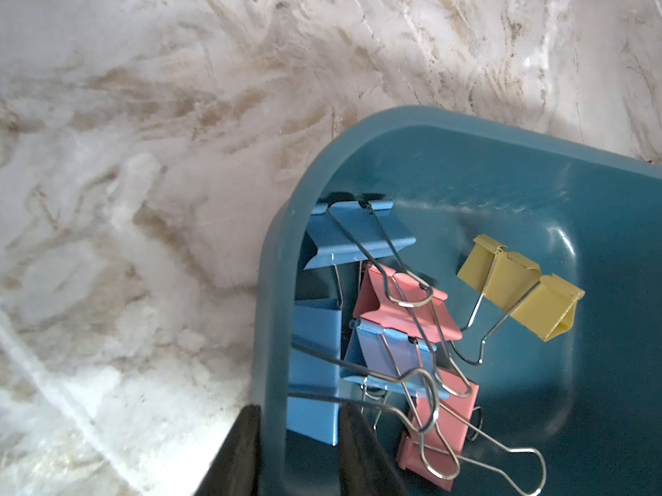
**Question:** Find: distance between gripper tips and the pink clip at (377, 307). Measure in millimetres. No need to be exact.
**Answer:** Right now, the pink clip at (377, 307) is 61 mm from the gripper tips.

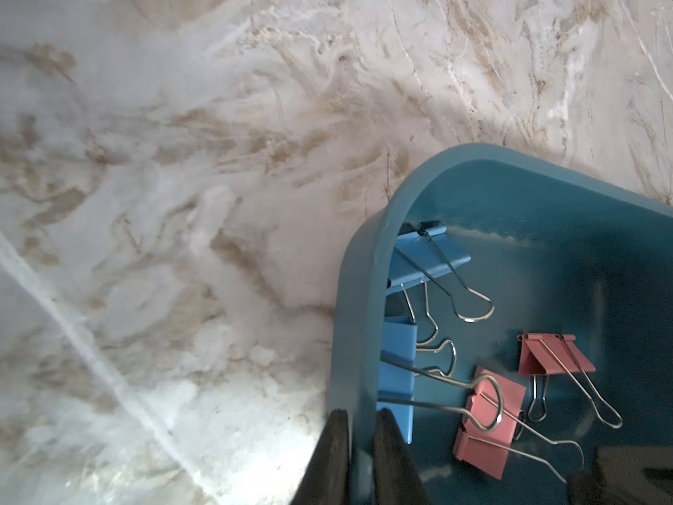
**Question:** Find: distance between gripper tips and the dark teal storage box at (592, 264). Measure in millimetres. No need to be exact.
**Answer:** Right now, the dark teal storage box is 221 mm from the gripper tips.

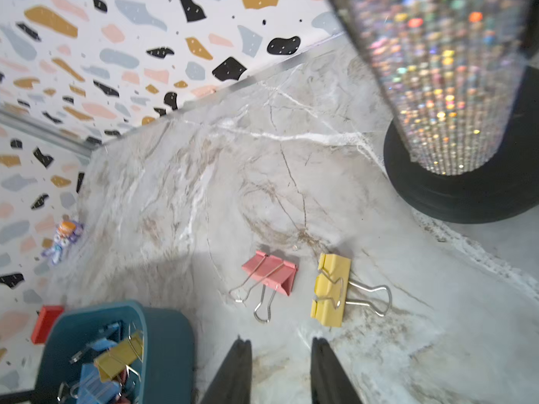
**Question:** Find: distance between gripper tips and the black stand at (484, 195). Measure in millimetres. No need to be exact.
**Answer:** Right now, the black stand at (484, 195) is 156 mm from the gripper tips.

